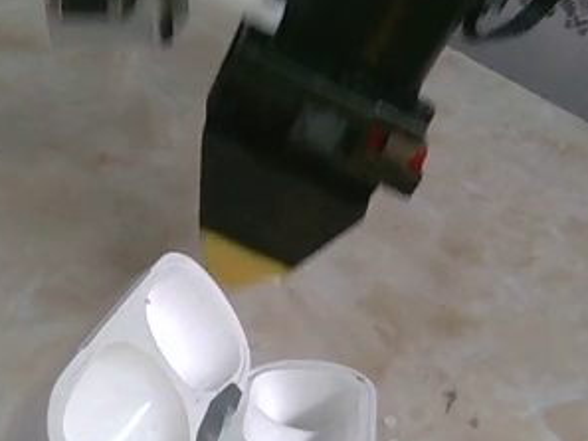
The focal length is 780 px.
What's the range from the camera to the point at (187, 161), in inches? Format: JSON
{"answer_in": 18.2}
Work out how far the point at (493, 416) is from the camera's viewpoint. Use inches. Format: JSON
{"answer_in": 14.6}
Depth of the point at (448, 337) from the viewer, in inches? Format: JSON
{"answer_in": 16.0}
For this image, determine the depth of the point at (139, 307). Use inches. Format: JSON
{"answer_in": 3.9}
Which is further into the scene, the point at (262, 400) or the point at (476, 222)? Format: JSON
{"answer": "point at (476, 222)"}
